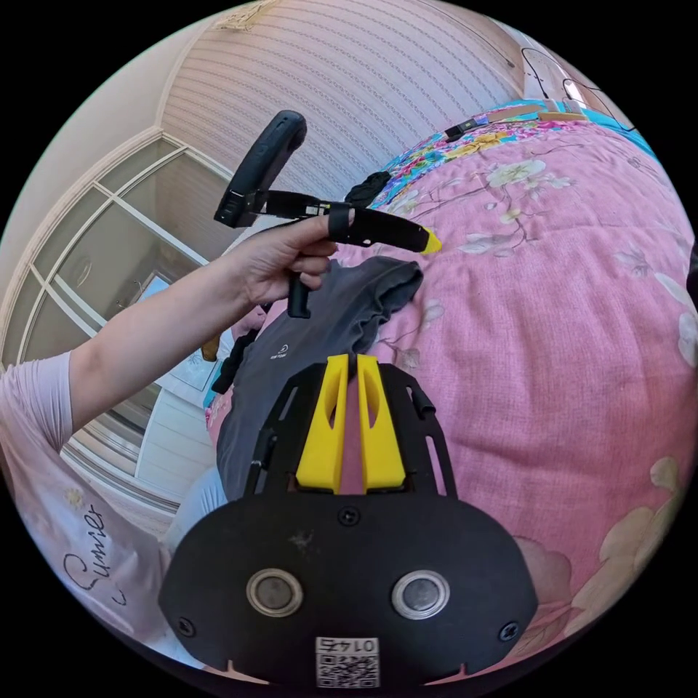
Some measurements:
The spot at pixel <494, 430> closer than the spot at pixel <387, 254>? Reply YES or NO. YES.
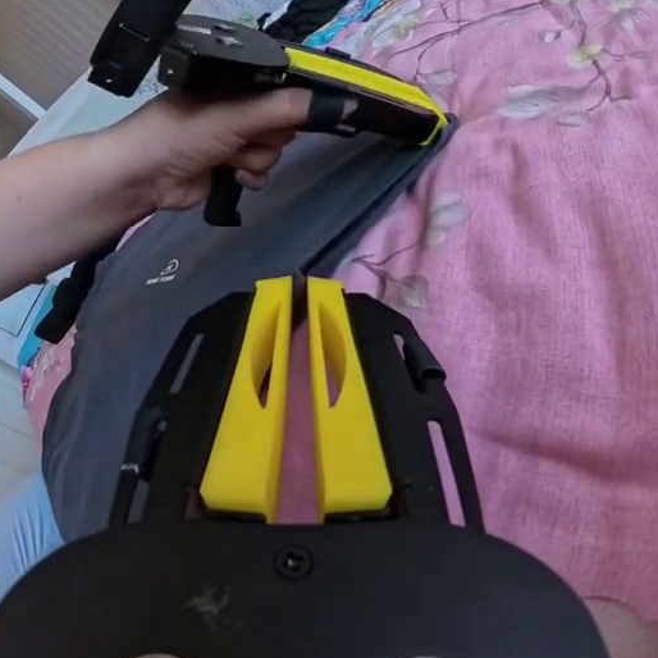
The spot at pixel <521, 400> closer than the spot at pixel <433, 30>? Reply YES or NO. YES.
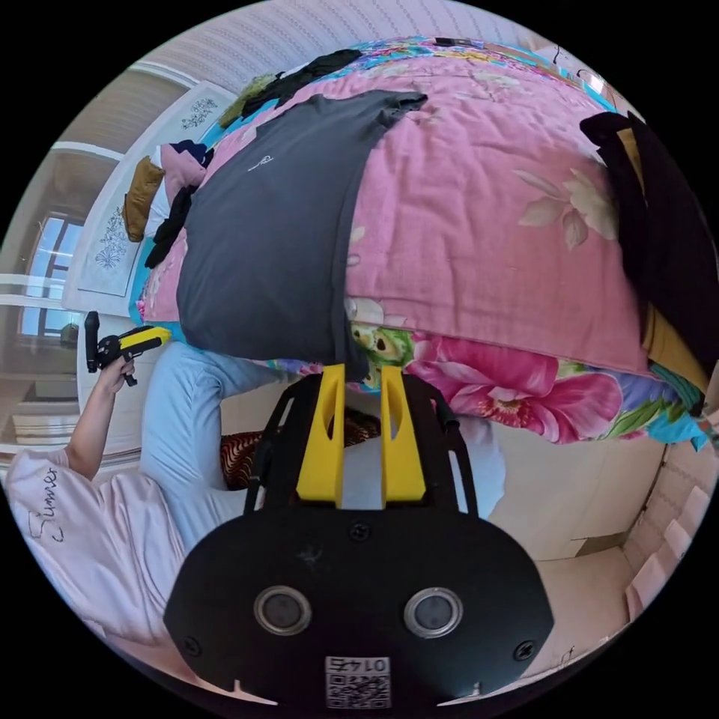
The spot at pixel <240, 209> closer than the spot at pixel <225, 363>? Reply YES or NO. YES.
